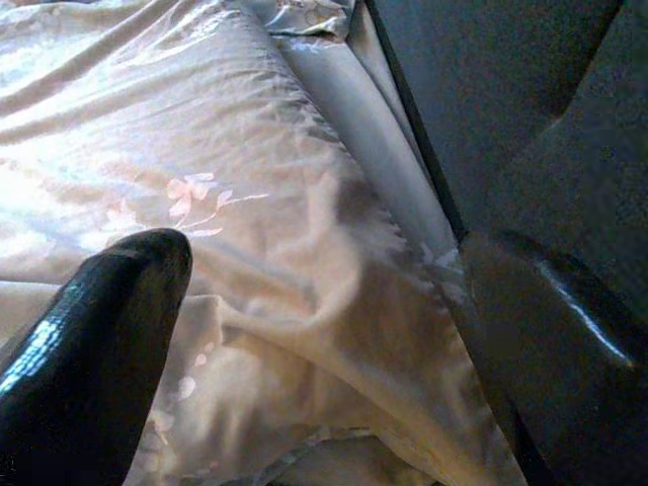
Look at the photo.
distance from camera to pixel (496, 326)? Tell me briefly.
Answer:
Roughly 88 mm from the viewpoint.
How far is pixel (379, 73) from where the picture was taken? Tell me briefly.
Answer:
I'd estimate 570 mm.
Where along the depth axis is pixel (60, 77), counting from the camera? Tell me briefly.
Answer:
412 mm, roughly.
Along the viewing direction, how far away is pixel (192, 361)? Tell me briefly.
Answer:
That's 198 mm.
